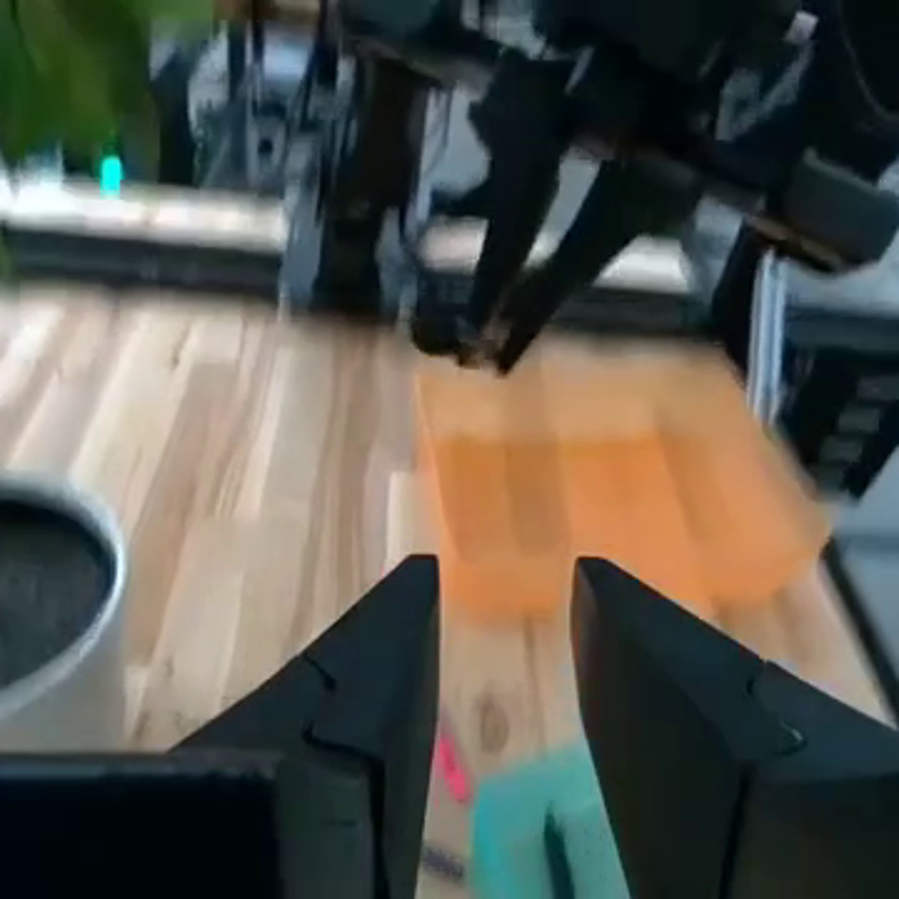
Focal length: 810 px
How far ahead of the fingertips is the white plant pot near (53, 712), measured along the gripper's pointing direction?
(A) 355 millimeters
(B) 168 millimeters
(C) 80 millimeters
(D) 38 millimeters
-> B
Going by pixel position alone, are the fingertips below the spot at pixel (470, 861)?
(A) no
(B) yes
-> A
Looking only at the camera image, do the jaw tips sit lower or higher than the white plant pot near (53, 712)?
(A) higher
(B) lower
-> A
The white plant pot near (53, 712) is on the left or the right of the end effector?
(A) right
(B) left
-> B
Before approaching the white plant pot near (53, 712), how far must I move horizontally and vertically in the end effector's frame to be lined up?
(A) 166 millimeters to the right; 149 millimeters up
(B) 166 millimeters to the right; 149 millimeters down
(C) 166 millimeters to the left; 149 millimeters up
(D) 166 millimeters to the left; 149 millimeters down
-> D
